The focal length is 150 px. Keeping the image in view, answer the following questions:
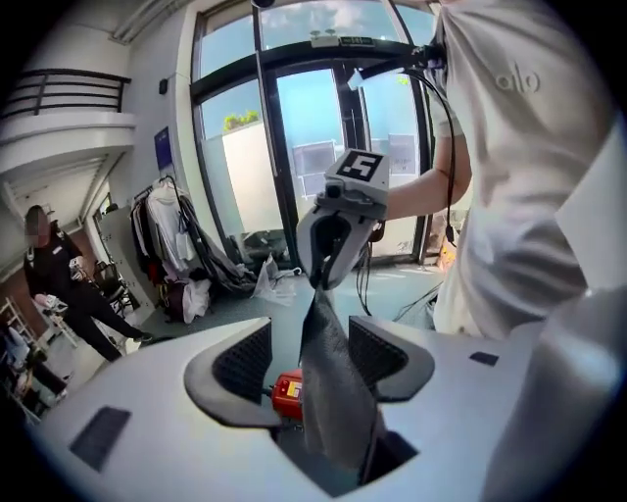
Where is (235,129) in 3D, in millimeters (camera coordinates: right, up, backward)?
(-870, 1358, -1298)

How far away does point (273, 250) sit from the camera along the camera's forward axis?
209.9 centimetres

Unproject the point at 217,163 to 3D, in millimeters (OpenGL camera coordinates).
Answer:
(-1139, 1040, -1463)

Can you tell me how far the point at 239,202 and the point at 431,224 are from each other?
93.88 inches

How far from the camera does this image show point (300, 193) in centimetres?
157.4

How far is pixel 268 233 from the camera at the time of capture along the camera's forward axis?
199.1 cm

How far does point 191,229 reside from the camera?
4.072 ft

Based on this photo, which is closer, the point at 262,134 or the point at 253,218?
the point at 262,134

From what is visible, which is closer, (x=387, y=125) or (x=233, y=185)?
(x=387, y=125)

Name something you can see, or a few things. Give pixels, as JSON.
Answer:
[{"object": "dust bag", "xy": [333, 382]}]

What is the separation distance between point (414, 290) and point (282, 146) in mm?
2087

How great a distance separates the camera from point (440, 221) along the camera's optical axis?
1499 millimetres

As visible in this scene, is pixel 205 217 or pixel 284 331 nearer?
pixel 284 331

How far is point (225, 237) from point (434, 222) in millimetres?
2766

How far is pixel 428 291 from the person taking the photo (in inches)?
52.44

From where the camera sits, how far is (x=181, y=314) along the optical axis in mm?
1259

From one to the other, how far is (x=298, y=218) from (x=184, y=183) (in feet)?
4.45

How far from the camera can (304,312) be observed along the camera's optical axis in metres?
1.38
